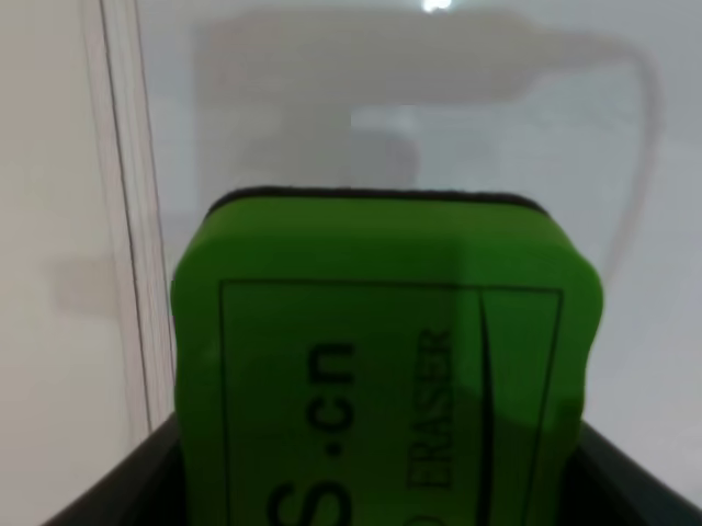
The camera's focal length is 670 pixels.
Operator: Guess how far the eraser @ <385, 362> is from the lens.
Robot: Around 8.7 centimetres
Operator: Give me the direct distance from the eraser @ <385, 362> to the surface at <347, 254>.
Robot: Around 1.6 centimetres
Operator: Estimate the distance from the camera to the surface at <272, 101>.
Robot: Around 22.1 centimetres
Operator: Does the surface at <347, 254> appear closer to the camera than the surface at <687, 208> in this picture? Reply YES or NO.
Robot: YES
Operator: Distance from the surface at <101, 441> to the surface at <125, 278>?
Robot: Around 7.4 centimetres
Operator: the depth at the surface at <29, 378>?
Robot: Around 26.0 centimetres
Operator: Judge whether the surface at <125, 278> lies more than 50 centimetres away from the camera. Reply YES or NO.
Robot: NO
